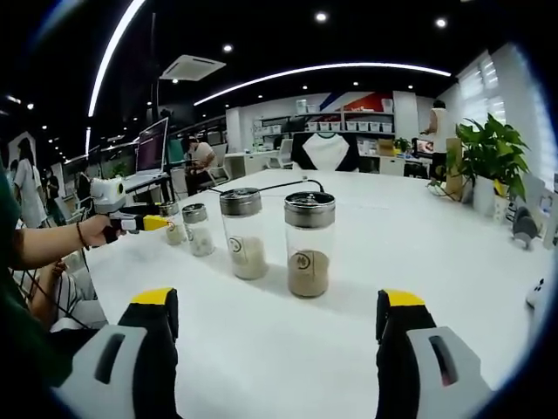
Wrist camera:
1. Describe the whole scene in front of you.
You are facing a white table with a row of clear jars with metallic lids, while a person's arm on the left holds a device with yellow tips near them. A leafy green plant stands on the right side of the table. Behind it is an office-like room with a dark ceiling, bright strip lights, shelves and several people.
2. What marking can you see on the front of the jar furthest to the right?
It has a dark circular mark printed on its clear side.
3. I'm wondering how far point (270, 132) is from the small bottle near (172, 223). Measure in mm.
About 5912 millimeters apart.
4. Of the small bottle near (172, 223) and point (227, 273), which has the smaller depth?
Point (227, 273), it seems.
5. What's the depth to point (293, 282)? Measure in mm.
Somewhere near 209 millimeters.
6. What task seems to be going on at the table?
A person seems to be using a hand-held gripper to handle or arrange the jars standing on the table.
